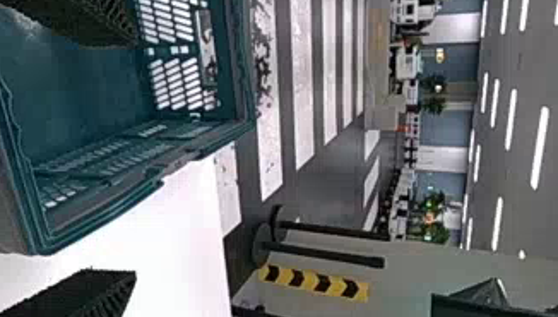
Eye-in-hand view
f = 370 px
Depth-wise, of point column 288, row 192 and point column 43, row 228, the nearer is point column 43, row 228.
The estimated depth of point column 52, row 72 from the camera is 0.37 m.
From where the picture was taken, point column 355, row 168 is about 6.06 m away.
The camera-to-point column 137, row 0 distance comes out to 0.45 m.
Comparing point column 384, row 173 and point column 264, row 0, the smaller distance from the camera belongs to point column 264, row 0.
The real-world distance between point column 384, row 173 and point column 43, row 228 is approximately 10.12 m.
